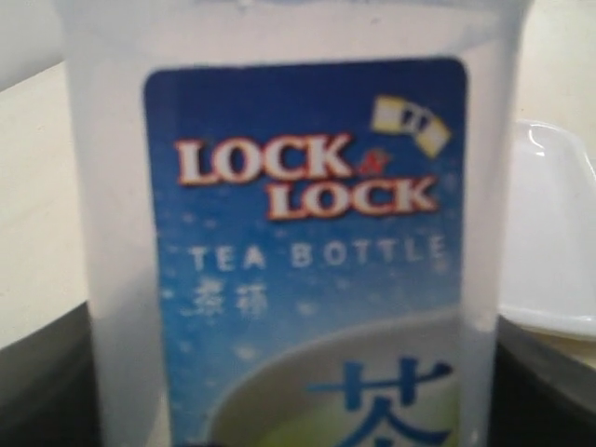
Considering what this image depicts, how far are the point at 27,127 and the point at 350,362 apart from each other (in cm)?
37.8

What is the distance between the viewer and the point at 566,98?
1.202 feet

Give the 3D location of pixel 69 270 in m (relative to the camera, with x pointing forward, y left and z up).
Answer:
(0.220, 0.108, -0.032)

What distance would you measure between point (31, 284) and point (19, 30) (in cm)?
37.9

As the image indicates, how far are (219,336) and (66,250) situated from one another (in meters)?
0.202

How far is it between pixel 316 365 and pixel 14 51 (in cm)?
53.5

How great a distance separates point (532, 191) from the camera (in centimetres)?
25.6

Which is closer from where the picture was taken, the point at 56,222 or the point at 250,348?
the point at 250,348

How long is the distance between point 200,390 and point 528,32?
1.946 ft

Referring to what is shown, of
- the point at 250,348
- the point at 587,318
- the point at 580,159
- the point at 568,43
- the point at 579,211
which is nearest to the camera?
the point at 250,348

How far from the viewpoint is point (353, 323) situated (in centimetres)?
6.1

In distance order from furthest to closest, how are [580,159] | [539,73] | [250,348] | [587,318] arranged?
[539,73], [580,159], [587,318], [250,348]

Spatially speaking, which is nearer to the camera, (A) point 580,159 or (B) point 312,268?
(B) point 312,268

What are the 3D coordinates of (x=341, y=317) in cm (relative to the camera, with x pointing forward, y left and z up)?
(6.1, -0.6, -1.5)

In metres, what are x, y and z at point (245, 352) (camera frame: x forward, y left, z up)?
(0.060, 0.007, -0.020)

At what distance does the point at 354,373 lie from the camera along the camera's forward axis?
6.1cm

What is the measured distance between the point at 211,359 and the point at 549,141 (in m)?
0.305

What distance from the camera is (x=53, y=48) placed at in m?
0.528

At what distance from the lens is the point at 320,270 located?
0.199 ft

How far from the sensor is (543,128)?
31.4 cm

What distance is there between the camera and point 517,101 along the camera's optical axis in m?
0.365

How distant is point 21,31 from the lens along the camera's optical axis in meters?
0.483

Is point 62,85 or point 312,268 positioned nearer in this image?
point 312,268
